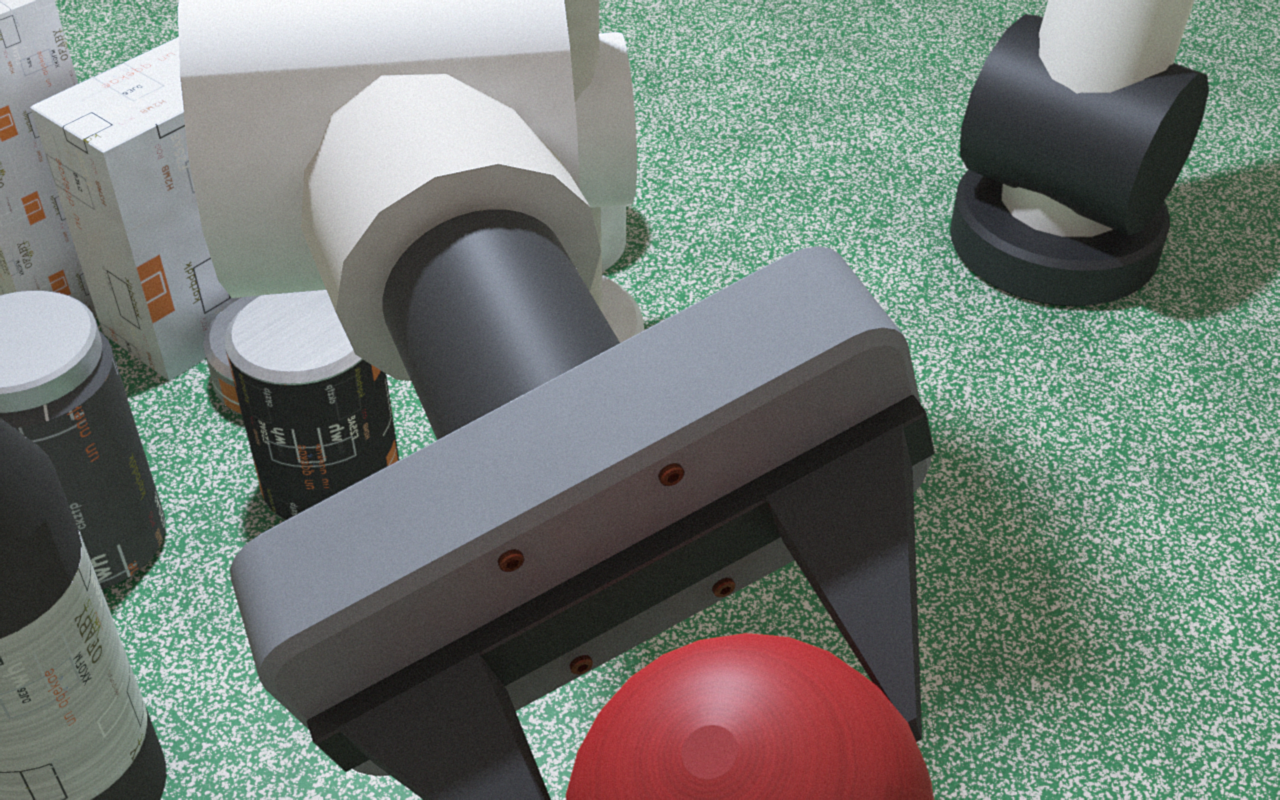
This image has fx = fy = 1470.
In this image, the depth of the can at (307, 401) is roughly 70.1 cm.
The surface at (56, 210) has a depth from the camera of 83.4 cm.
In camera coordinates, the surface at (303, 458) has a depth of 72.6 cm.
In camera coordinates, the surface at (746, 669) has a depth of 23.9 cm.
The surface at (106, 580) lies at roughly 72.7 cm from the camera.
